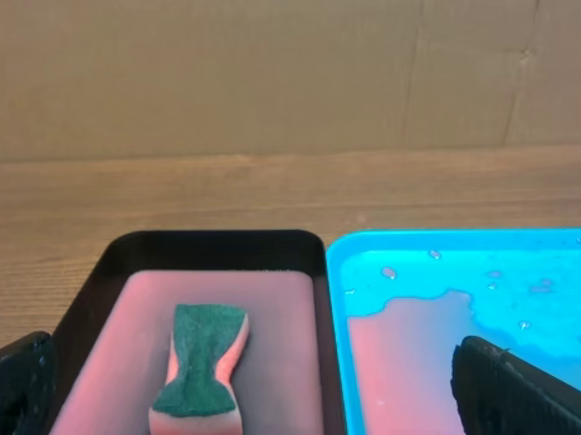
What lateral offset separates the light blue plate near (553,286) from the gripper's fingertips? 24.9 centimeters right.
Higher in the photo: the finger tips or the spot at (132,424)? The finger tips.
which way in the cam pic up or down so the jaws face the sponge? Down.
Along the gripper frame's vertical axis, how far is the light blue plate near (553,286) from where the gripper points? 13.3 centimeters down.
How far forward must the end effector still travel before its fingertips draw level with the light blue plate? About 20.5 centimeters.
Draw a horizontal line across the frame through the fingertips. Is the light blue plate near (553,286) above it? Yes.
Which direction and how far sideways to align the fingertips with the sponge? 3.4 centimeters left.
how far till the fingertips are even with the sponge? About 8.7 centimeters.
